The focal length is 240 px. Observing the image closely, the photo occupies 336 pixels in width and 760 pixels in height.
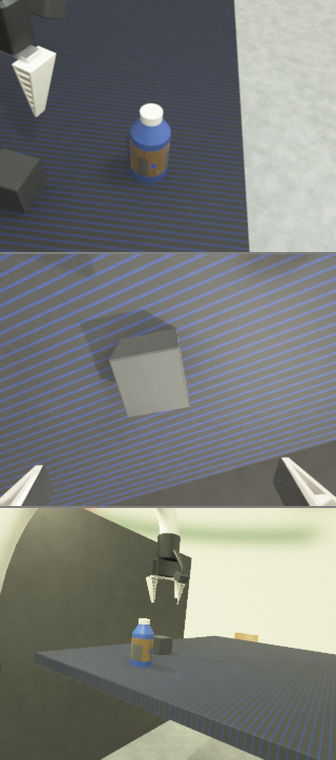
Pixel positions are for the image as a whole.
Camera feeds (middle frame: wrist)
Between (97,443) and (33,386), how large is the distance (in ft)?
0.326

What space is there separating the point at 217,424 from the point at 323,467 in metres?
0.410

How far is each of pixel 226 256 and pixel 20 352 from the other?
218 mm

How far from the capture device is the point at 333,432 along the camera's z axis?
0.297 metres

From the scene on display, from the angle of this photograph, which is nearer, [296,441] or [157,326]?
[157,326]

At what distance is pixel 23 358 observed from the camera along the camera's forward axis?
0.251 meters

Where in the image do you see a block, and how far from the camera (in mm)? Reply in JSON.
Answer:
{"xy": [150, 373], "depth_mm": 197}

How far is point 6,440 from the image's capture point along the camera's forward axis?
0.301m

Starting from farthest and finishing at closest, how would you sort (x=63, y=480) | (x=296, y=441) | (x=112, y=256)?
(x=63, y=480)
(x=296, y=441)
(x=112, y=256)

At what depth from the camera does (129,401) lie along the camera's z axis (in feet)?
0.688

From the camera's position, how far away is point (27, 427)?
292 mm

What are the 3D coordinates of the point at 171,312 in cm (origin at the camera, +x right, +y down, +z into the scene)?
(0.3, -6.4, 23.1)

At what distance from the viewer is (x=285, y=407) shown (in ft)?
0.918

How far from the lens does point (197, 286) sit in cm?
22.1

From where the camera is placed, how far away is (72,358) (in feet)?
0.826

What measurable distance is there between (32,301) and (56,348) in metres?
0.048

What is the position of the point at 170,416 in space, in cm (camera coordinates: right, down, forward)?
(0.3, 4.3, 28.5)

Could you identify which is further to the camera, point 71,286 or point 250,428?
point 250,428
